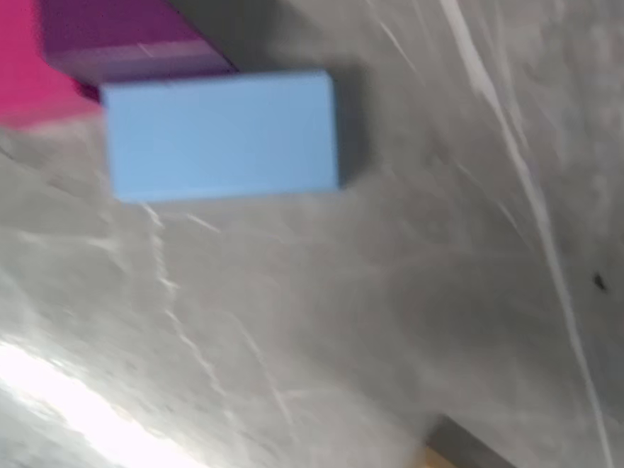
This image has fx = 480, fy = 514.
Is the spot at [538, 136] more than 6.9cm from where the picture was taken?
yes
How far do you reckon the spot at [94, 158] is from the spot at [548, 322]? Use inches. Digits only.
5.8
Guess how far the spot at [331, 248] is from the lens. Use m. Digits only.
0.146
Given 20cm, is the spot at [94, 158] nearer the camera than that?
yes
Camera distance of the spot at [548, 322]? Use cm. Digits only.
13.8
